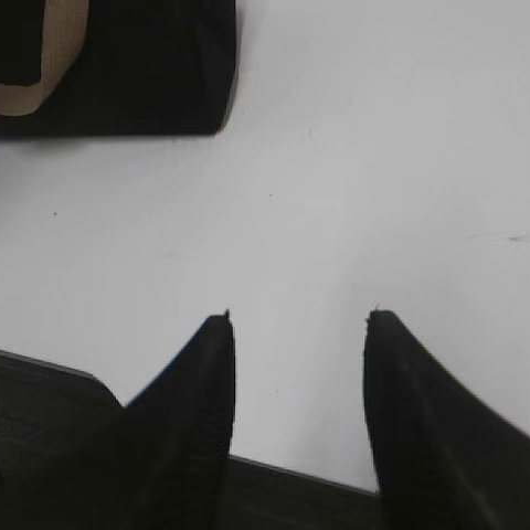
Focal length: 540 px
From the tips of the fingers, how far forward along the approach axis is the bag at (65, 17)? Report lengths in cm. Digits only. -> 26.2
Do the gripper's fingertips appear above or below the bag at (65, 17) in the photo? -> below
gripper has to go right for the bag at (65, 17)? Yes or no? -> no
